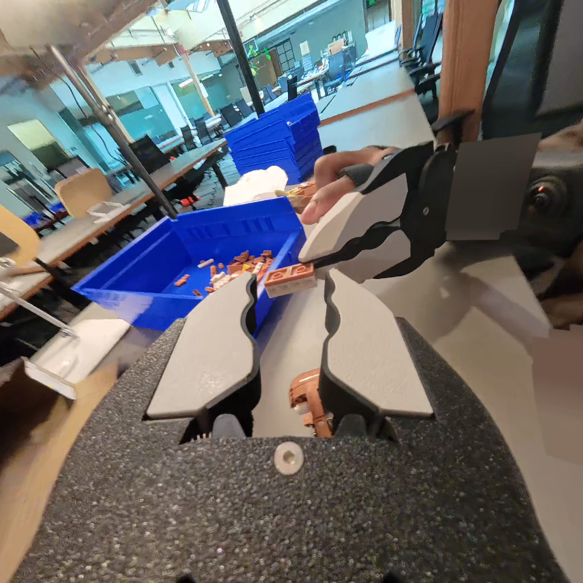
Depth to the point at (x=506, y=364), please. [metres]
0.204m.
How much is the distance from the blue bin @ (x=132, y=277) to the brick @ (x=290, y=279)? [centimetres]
39.8cm.
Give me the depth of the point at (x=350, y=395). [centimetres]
6.6cm.
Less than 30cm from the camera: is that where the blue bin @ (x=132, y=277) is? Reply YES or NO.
NO.
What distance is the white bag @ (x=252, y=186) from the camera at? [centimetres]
71.3cm.
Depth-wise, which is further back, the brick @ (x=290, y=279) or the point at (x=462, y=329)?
The point at (x=462, y=329).
